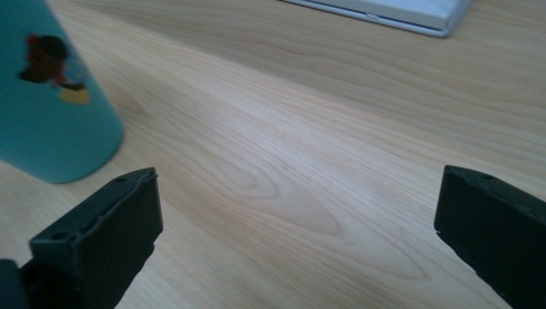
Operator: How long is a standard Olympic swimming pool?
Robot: 50 metres
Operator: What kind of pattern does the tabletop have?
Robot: Wood grain
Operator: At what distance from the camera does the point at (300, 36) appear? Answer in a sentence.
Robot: The distance between the lens and the point at (300, 36) is 0.237m.
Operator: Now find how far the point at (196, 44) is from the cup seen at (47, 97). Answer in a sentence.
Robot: The distance separating the cup seen at (47, 97) and the point at (196, 44) is roughly 0.136m.
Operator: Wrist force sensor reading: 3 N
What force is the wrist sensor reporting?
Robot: 3 N
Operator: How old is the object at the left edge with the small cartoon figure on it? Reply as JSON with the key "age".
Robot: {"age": "can't tell from the photo"}
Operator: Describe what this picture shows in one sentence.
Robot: Two dark gripper fingers reach over a light wooden surface, with a teal cup at the left and part of a pale, flat object at the top.
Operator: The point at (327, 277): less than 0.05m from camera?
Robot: No
